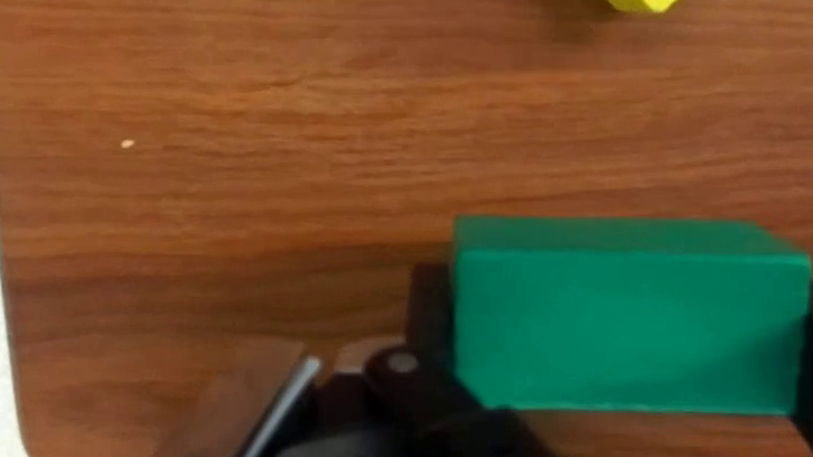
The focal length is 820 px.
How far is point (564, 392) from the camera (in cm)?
14.6
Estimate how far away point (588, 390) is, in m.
0.146
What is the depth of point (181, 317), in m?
0.217
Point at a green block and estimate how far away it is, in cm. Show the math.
Location: (620, 313)
Endpoints: (455, 310), (804, 319)
Span in the image = √((804 − 455)² + (319 − 310)²) = 349 px
Actual span ≈ 6.0 cm
Depth = focal length × actual span ÷ span in the image = 820 × 6.0 ÷ 349 = 14.1 cm
